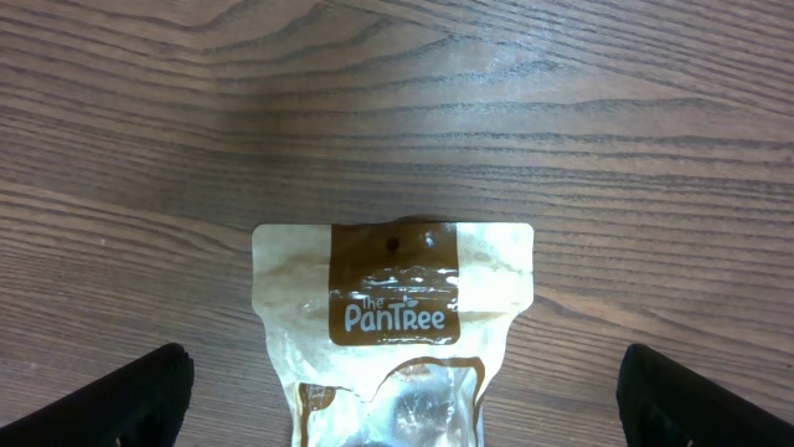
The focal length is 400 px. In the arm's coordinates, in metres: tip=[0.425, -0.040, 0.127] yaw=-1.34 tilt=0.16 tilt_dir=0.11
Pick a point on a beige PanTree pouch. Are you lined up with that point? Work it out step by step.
Beige PanTree pouch: at (390, 299)
Where the gripper would land: (392, 215)
Offset right in the picture ≈ -0.001 m
Offset up in the picture ≈ -0.041 m
Picture right, in the arm's axes = (cos(yaw), sin(yaw)) = (cos(-1.34), sin(-1.34)) = (0.229, -0.973)
Picture up, in the arm's axes = (-sin(yaw), cos(yaw)) = (0.973, 0.229)
Move = offset right * picture right + offset up * picture up = -0.001 * (0.229, -0.973) + (-0.041) * (0.973, 0.229) = (-0.040, -0.008) m
Target = tip + move = (0.425, -0.040) + (-0.040, -0.008) = (0.385, -0.048) m
Distance to move = sqrt((-0.040)^2 + (-0.008)^2) = 0.041 m
Lined up (within 0.02 m)? 0.041 >= 0.02, so no
